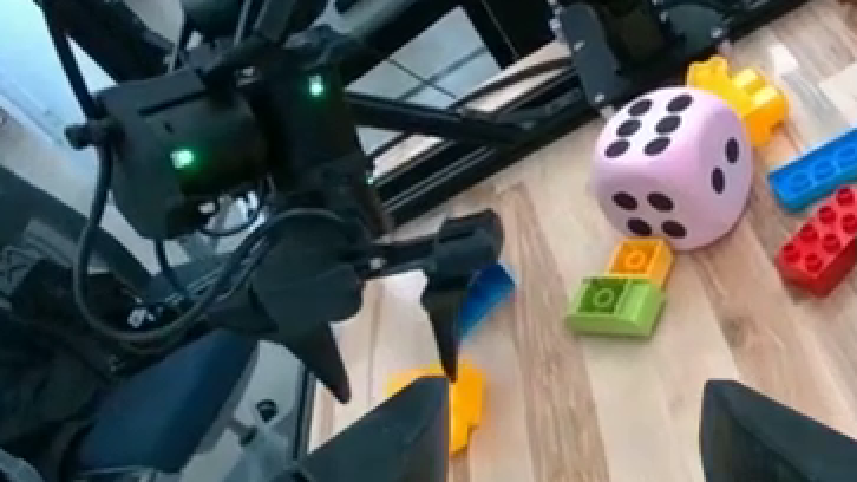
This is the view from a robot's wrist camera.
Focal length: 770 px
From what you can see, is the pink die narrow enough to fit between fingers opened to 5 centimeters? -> No.
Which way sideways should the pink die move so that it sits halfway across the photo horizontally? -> Left.
